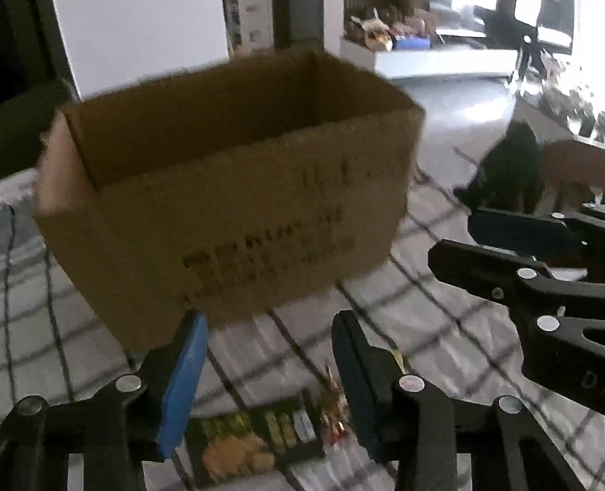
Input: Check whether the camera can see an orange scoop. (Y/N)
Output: N
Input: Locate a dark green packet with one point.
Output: (253, 438)
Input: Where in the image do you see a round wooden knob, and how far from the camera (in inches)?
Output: no round wooden knob in view
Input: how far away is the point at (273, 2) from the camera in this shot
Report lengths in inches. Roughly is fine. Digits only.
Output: 107
